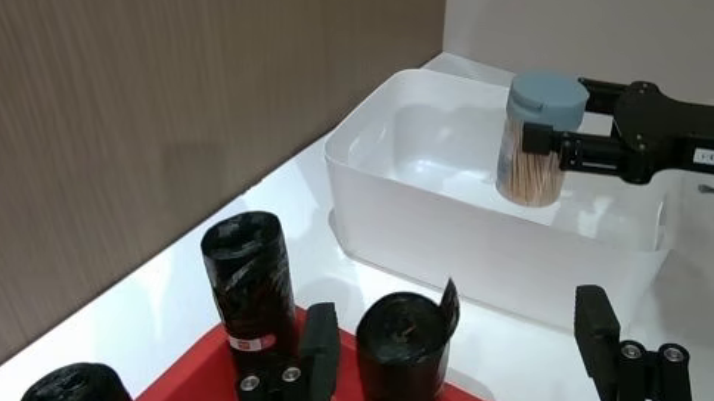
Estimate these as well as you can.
Prompt: Grasp planning: width of the pale blue lid in centimetres? Leave out the unit.
Response: 4.5

Prompt: Checking: how far is the white box from my camera right now in centimetres? Leave out the unit.
Response: 47.4

